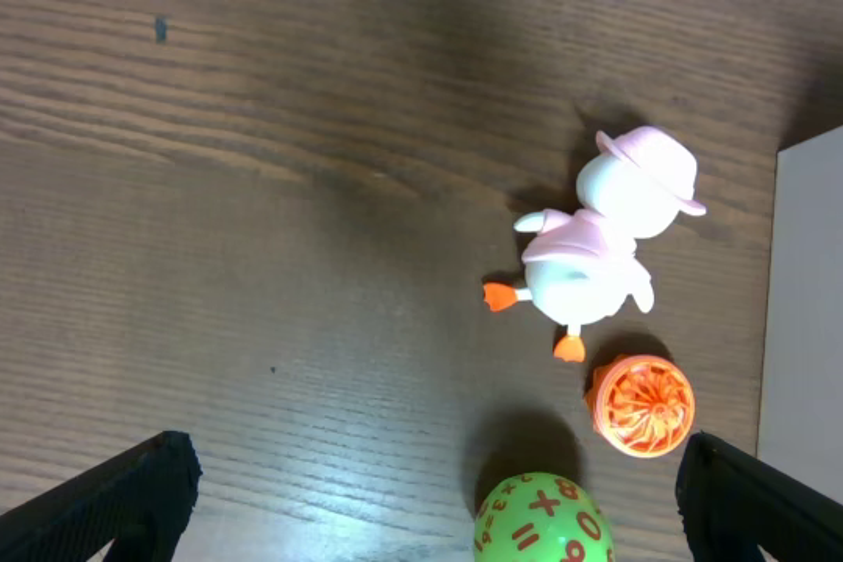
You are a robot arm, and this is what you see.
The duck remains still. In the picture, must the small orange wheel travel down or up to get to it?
up
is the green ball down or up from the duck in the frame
down
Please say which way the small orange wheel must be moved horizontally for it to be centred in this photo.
left
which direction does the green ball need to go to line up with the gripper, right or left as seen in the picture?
left
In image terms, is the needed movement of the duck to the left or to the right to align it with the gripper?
left
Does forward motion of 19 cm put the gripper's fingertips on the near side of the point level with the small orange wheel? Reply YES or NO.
NO
